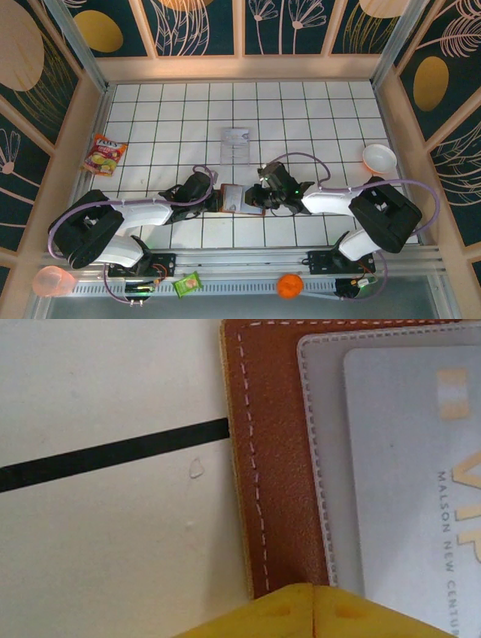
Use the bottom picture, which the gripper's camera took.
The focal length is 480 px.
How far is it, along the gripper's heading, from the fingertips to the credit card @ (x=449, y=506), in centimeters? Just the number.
1.9
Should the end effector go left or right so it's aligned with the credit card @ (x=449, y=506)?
right
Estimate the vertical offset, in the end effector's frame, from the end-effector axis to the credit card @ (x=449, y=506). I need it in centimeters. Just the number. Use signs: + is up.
+1.2
